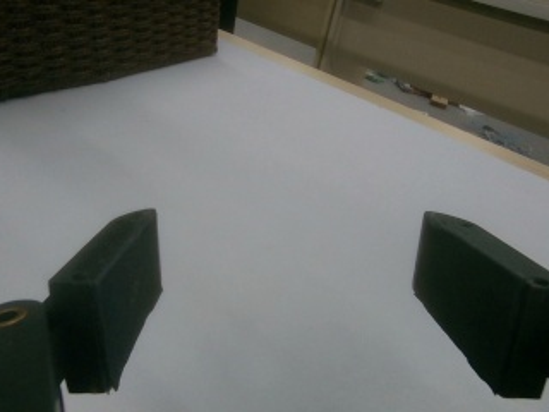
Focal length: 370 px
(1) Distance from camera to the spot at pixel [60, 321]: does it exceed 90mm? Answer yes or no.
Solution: no
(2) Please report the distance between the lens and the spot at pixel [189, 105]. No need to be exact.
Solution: The camera is 39cm from the spot at pixel [189, 105].
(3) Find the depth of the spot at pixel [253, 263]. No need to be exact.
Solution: Around 24cm.
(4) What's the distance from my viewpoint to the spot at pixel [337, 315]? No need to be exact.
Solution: That's 22cm.
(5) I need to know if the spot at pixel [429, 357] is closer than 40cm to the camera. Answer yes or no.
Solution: yes
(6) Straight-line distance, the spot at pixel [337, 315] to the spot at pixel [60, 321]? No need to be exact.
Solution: About 18cm.
